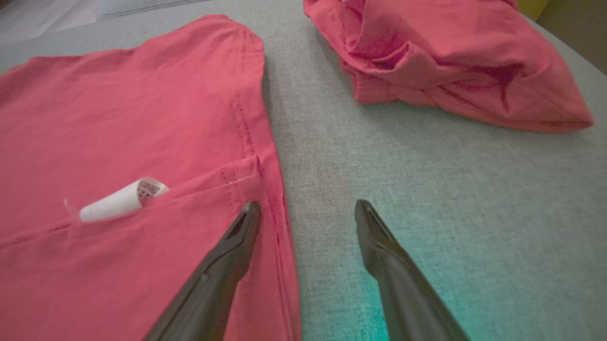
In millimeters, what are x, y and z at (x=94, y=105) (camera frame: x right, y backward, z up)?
(-137, -148, 55)

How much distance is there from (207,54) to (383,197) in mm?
145

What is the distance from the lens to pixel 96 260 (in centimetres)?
9.8

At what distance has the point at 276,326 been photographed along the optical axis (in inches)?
3.50

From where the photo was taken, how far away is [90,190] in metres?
0.12

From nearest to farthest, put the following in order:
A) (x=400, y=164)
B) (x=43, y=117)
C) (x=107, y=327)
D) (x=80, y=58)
(x=107, y=327) < (x=400, y=164) < (x=43, y=117) < (x=80, y=58)

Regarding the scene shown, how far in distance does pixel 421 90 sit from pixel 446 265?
3.56 inches

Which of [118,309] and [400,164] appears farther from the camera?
[400,164]

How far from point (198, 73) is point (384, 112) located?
0.12 m

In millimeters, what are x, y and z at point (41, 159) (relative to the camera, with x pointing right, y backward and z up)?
(-152, -127, 17)

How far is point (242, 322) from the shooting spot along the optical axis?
0.09 m

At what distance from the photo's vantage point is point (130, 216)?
0.344 feet

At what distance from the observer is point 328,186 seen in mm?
116

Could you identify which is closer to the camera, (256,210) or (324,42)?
(256,210)

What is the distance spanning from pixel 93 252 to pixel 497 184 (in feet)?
0.63

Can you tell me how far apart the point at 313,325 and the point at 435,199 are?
3.16 inches

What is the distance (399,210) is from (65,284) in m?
0.15

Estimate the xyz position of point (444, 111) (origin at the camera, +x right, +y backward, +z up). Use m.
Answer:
(0.085, -0.139, 0.047)

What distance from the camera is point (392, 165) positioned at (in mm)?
122

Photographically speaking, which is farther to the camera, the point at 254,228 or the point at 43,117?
the point at 43,117

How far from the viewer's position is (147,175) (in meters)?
0.12

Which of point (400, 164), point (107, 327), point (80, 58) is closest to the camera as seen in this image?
point (107, 327)

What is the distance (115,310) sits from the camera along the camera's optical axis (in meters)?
0.09
